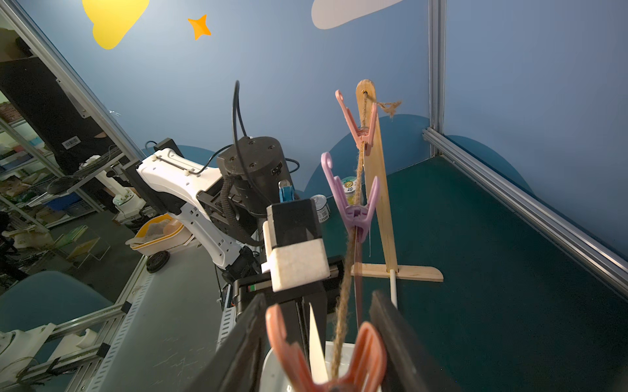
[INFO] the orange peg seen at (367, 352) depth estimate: 0.083 m
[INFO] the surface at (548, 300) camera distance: 0.443 m
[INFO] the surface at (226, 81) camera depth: 0.666 m
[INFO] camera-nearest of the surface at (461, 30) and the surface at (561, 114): the surface at (561, 114)
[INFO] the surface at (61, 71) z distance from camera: 0.582 m
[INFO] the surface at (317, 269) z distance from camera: 0.127 m
